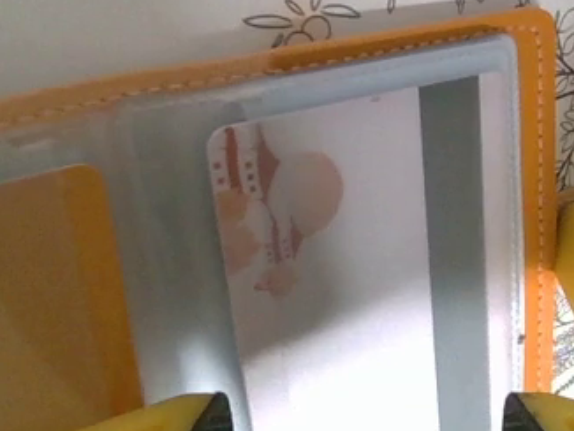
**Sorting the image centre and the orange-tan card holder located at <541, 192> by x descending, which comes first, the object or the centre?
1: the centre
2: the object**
2: the object

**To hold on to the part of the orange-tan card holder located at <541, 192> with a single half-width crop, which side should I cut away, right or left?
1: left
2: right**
1: left

